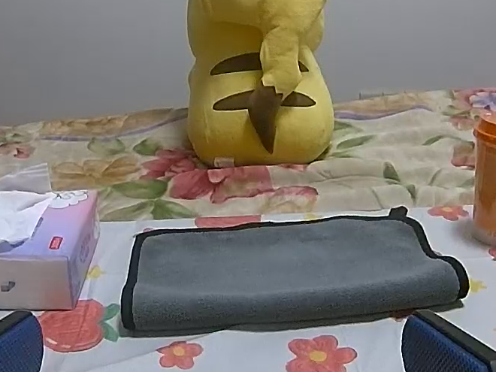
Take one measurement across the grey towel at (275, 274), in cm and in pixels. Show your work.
Physical size ≈ 30.5 cm
Opposite edges: (123, 288), (456, 258)
Size in pixels = sqrt((456 - 123)^2 + (288 - 258)^2) = 334 px
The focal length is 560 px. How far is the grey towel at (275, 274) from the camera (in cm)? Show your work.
Depth = focal length * physical size / size in pixels = 560 * 30.5 / 334 = 51.1 cm
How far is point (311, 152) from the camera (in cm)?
88.3
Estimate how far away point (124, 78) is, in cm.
184.7
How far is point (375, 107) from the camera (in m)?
1.130
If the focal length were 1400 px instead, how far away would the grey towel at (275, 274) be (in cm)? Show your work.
Depth = focal length * physical size / size in pixels = 1400 * 30.5 / 334 = 127.8 cm
